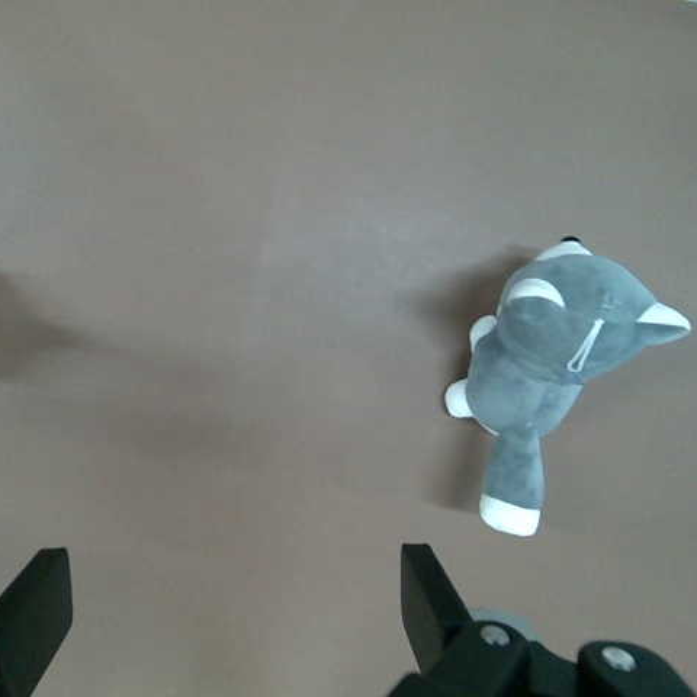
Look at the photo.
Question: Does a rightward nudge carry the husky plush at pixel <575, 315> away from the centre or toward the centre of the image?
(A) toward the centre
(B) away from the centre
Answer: (B) away from the centre

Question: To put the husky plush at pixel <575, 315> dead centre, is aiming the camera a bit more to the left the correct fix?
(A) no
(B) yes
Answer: (A) no

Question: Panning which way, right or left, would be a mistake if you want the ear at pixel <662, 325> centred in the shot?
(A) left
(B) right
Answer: (A) left

